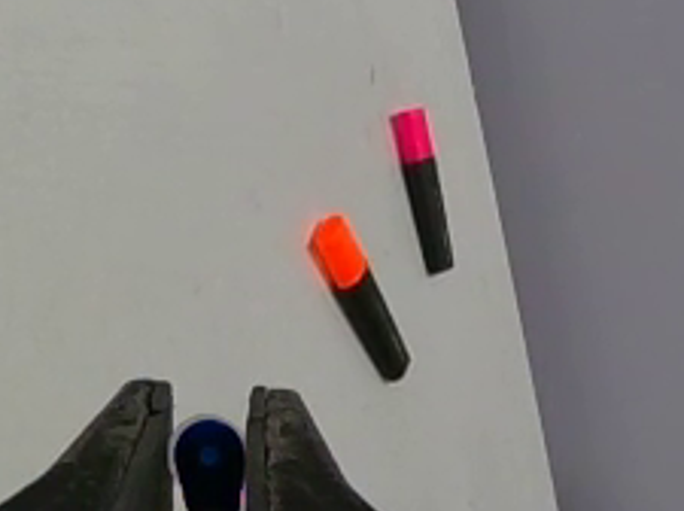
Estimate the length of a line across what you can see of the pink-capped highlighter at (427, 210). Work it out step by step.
True size ~ 10.4 cm
Opposite edges: (407, 111), (440, 272)
Apparent size = sqrt((440 - 407)**2 + (272 - 111)**2) = 164 px
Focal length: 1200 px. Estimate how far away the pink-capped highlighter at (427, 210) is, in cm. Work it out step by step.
Depth = focal length * true size / apparent size = 1200 * 10.4 / 164 = 76.1 cm
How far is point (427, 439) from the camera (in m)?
0.728
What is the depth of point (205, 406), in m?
0.544
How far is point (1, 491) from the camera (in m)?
0.432
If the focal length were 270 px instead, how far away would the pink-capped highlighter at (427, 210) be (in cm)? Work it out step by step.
Depth = focal length * true size / apparent size = 270 * 10.4 / 164 = 17.1 cm
